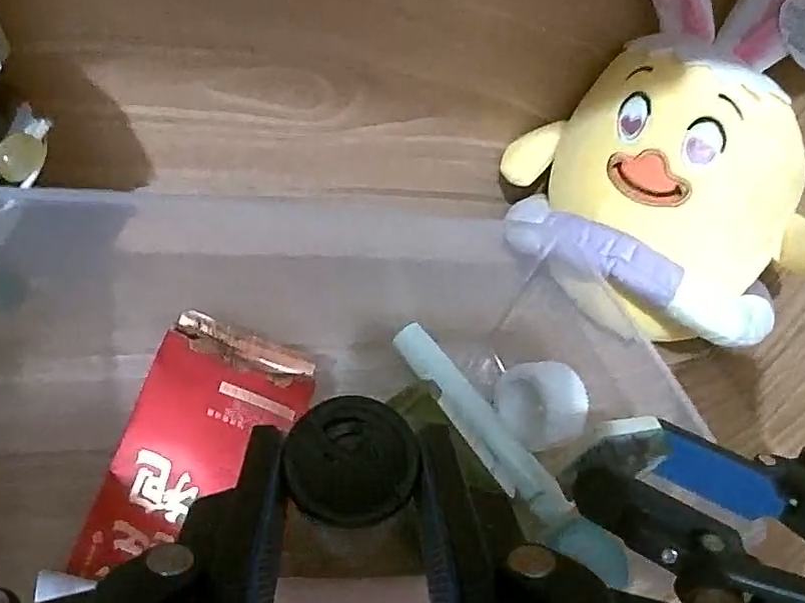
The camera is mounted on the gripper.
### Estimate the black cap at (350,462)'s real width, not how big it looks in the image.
To fit around the black cap at (350,462), the fingers should spread 25 mm.

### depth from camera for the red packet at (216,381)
The camera depth at the red packet at (216,381) is 198 mm.

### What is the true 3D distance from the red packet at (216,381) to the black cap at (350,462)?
The Euclidean distance from the red packet at (216,381) to the black cap at (350,462) measures 98 mm.

